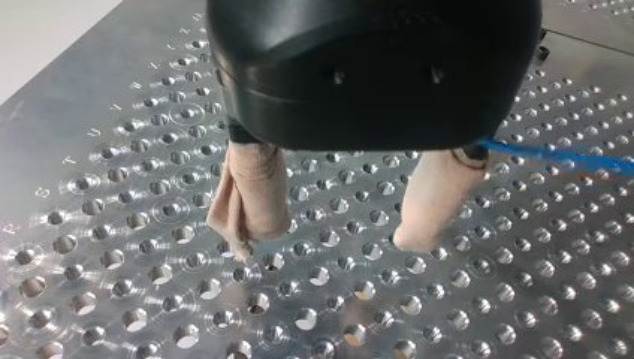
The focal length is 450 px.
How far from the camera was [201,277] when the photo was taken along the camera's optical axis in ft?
0.599

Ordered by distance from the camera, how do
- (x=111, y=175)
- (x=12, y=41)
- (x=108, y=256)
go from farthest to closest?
(x=12, y=41) > (x=111, y=175) > (x=108, y=256)

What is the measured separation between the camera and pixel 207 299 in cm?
17.7

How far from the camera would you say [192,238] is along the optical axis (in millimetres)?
193

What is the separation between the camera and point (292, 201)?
0.215 meters

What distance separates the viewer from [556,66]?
0.333 metres

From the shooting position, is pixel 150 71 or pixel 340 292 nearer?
pixel 340 292

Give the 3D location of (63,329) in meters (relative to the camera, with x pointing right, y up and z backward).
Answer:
(-0.092, -0.048, -0.161)

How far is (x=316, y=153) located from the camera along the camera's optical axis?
0.236 m

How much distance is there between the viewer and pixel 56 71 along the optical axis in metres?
0.244

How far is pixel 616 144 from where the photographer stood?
284 mm

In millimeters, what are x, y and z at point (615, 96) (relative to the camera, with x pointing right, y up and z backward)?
(206, 68, -320)

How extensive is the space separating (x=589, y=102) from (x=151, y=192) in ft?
0.938

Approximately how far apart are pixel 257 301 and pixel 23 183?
11.5 centimetres

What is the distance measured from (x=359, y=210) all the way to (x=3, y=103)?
18.2cm

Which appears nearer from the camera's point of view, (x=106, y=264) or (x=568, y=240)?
(x=106, y=264)

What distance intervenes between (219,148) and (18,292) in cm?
10.4
